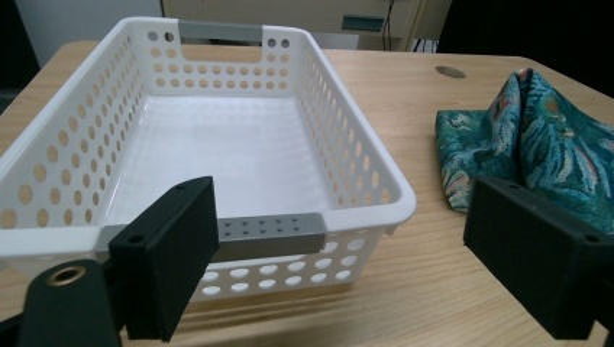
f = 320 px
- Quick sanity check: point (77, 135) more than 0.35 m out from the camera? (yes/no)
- No.
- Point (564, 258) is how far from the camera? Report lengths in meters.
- Its depth is about 0.06 m.
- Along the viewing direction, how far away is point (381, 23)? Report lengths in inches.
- Maybe 60 in.
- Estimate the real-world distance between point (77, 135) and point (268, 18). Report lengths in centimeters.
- Close to 142 cm.
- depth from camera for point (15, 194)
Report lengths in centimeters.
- Point (15, 194) sits about 13 cm away.
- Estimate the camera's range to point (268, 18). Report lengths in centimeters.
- Roughly 142 cm from the viewpoint.
